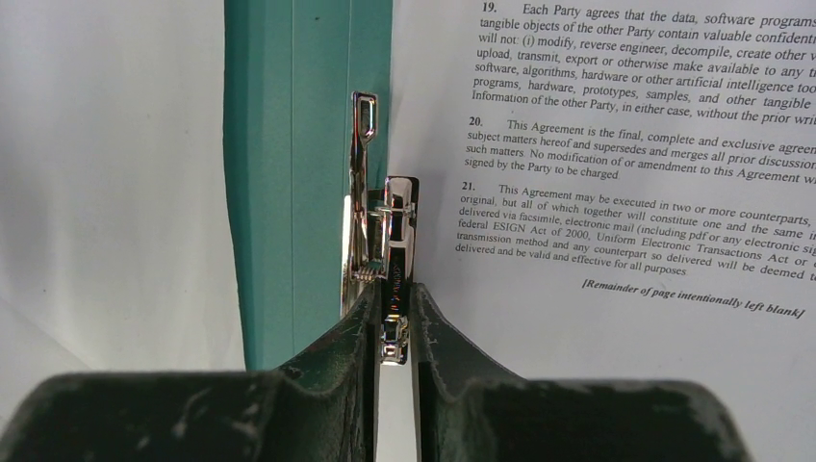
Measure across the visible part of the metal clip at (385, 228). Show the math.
Actual span ~ 2.7 cm
Opposite edges: (343, 226), (414, 231)
Span in pixels = sqrt((414 - 343)**2 + (231 - 226)**2) = 71 px
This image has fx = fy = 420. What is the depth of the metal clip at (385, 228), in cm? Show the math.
Distance from the camera = focal length * actual span / span in pixels = 420 * 2.7 / 71 = 16.0 cm
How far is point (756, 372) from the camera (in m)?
0.147
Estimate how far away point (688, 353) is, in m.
0.150
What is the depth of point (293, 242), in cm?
16.7
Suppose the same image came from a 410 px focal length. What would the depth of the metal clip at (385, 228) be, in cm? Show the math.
Distance from the camera = focal length * actual span / span in pixels = 410 * 2.7 / 71 = 15.6 cm
